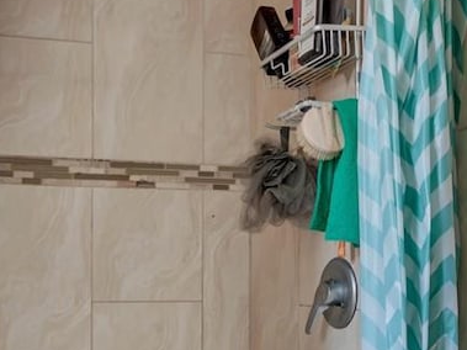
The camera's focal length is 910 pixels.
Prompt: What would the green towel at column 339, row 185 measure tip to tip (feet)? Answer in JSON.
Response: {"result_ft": 0.9}

